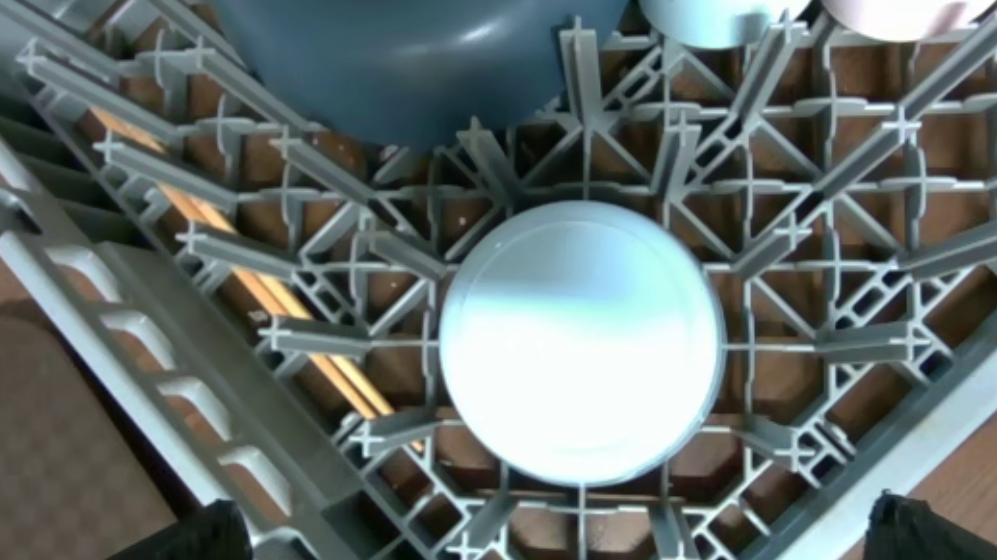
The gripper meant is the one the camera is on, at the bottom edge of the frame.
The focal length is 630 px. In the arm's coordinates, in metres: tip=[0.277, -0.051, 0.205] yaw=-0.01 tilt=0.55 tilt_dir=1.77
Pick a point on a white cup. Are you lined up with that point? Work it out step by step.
White cup: at (899, 12)
Spot straight below the gripper: (590, 462)
Offset right in the picture ≈ 0.122 m
Offset up in the picture ≈ 0.175 m
Picture right, in the arm's axes = (cos(yaw), sin(yaw)) = (cos(-0.01), sin(-0.01)) = (1.000, -0.010)
Picture up, in the arm's axes = (-sin(yaw), cos(yaw)) = (0.010, 1.000)
Move = offset right · picture right + offset up · picture up = 0.122 · (1.000, -0.010) + 0.175 · (0.010, 1.000) = (0.124, 0.174) m
Goal = tip + move = (0.277, -0.051) + (0.124, 0.174) = (0.401, 0.123) m
Distance to move = √(0.124² + 0.174²) = 0.214 m
Lined up (within 0.02 m)? 0.214 ≥ 0.02, so no
